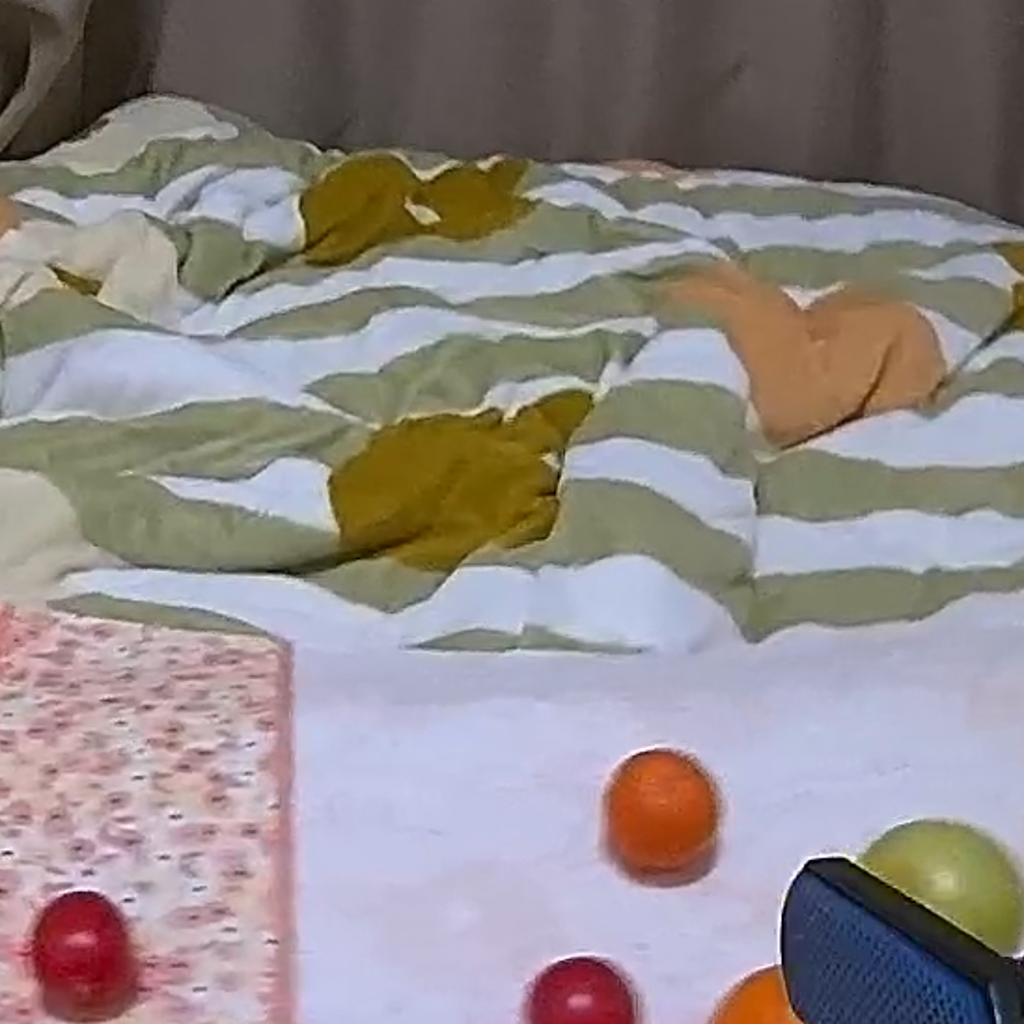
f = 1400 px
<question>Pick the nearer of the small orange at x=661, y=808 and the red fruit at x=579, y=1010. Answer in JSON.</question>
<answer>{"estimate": "red fruit"}</answer>
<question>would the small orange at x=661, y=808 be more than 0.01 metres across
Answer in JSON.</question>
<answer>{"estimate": true}</answer>
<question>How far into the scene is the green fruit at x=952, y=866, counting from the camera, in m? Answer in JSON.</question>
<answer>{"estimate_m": 0.353}</answer>
